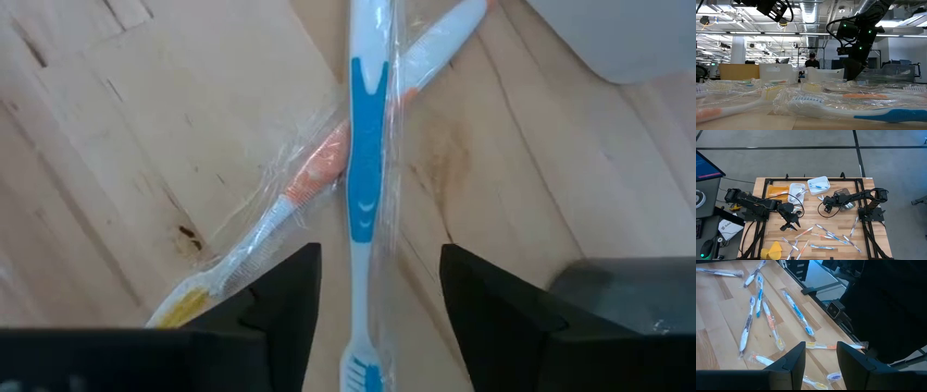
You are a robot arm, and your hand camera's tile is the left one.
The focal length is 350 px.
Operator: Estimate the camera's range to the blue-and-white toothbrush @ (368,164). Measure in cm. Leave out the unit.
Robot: 11.7
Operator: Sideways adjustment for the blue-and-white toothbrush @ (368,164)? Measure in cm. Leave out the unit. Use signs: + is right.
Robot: -0.4
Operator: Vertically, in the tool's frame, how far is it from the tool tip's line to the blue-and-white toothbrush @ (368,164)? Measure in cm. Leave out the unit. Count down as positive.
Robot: -2.5
